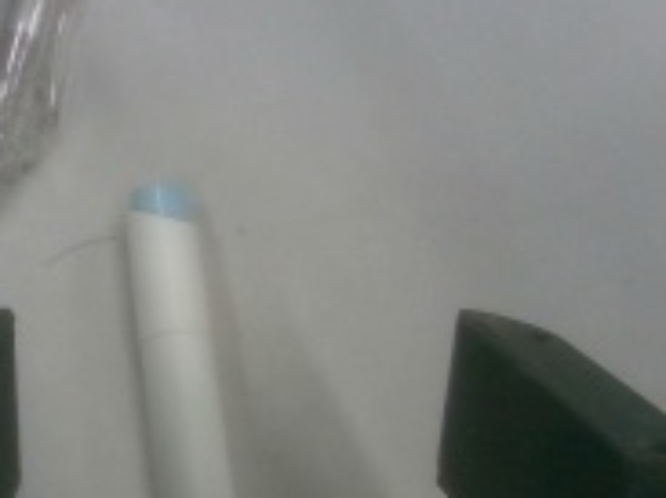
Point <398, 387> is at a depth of 14 cm.
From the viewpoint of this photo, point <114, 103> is 16 cm away.
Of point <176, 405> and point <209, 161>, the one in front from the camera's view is point <176, 405>.
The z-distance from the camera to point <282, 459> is 14 cm.
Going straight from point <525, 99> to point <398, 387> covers 6 cm.
